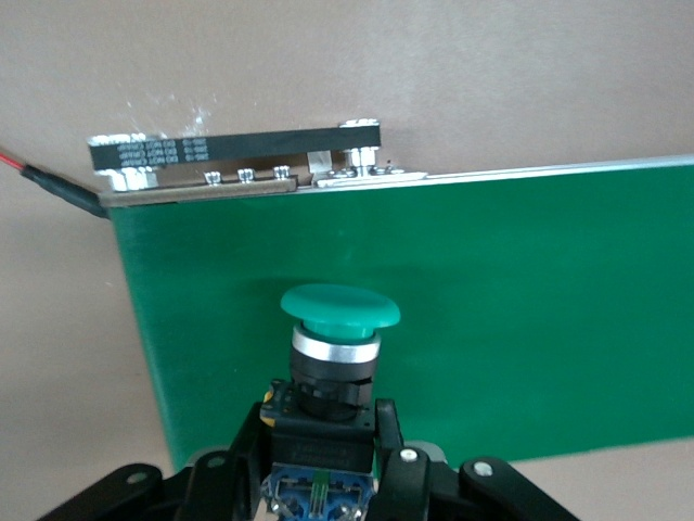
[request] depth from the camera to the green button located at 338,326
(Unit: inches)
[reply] Around 5.4in.
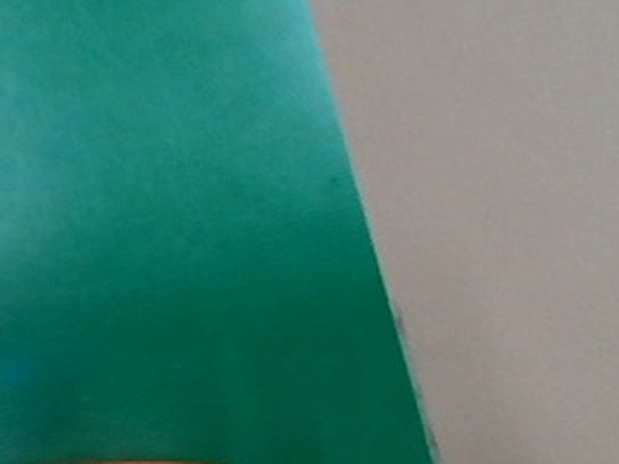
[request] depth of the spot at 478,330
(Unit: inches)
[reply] Around 10.4in.
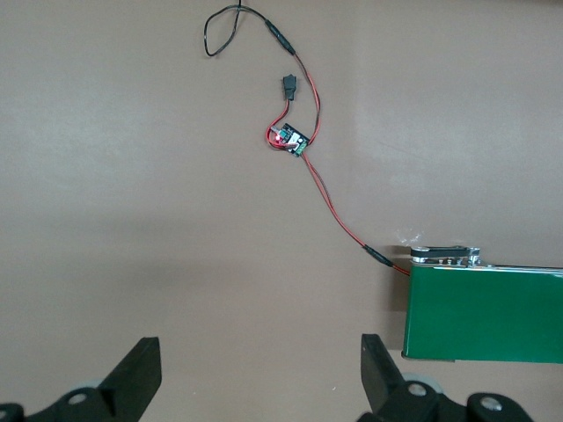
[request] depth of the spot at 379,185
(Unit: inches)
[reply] Around 22.7in.
